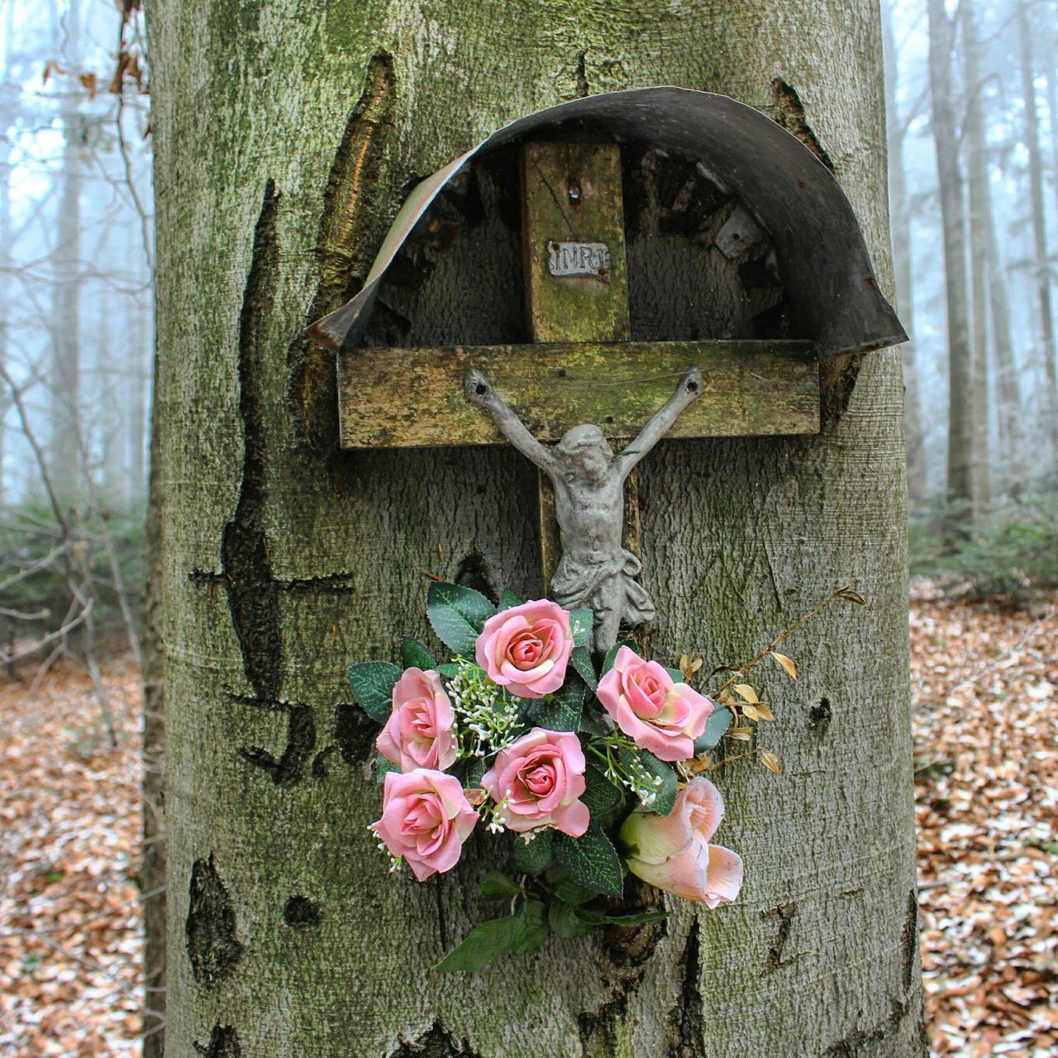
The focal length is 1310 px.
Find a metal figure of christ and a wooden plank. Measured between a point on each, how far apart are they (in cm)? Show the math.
Metal figure of christ: pixel (590, 505), depth ≈ 83.4 cm
Wooden plank: pixel (575, 392), depth ≈ 86.1 cm
Offset across the image ≈ 7.5 cm
Depth offset = 86.1 − 83.4 = 2.7 cm
Distance = √(offset across the image² + depth offset²) = √(7.5² + 2.7²) = 8.0 cm
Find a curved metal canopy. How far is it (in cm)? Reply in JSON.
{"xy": [736, 167], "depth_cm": 87.9}
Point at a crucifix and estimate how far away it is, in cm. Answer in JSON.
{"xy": [580, 388], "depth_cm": 86.2}
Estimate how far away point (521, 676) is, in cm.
76.6
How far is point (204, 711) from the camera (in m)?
0.89
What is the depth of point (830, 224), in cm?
86.2
